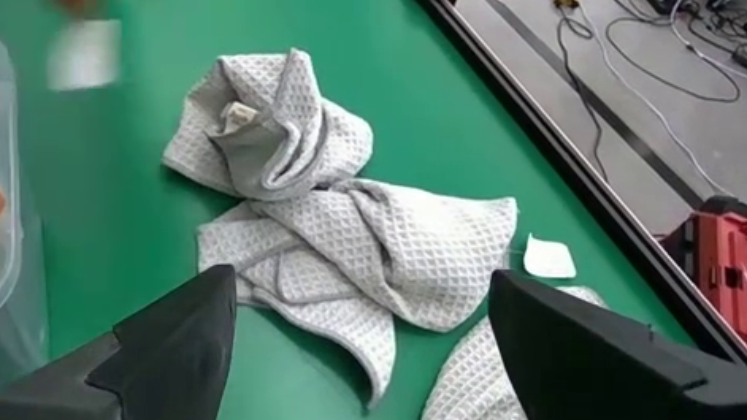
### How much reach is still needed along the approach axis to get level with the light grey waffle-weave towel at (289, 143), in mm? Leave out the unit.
254

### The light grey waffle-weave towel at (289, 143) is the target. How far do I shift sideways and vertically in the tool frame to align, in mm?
left 32 and down 34

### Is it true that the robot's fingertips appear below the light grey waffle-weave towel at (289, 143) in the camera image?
yes

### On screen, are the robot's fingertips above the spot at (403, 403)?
yes

